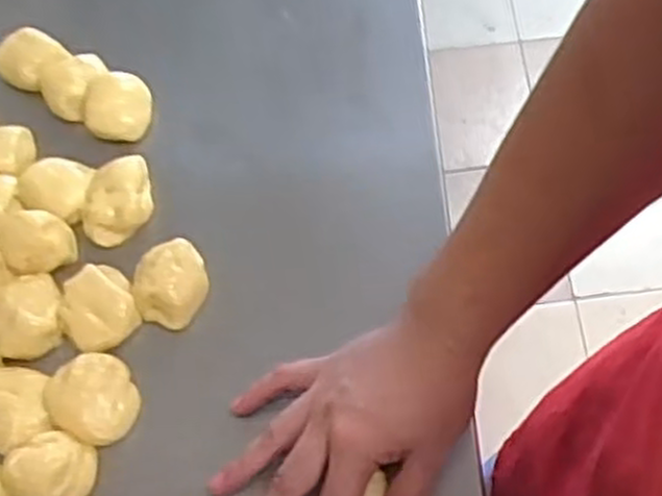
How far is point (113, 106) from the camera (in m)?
0.59
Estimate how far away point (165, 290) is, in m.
0.53
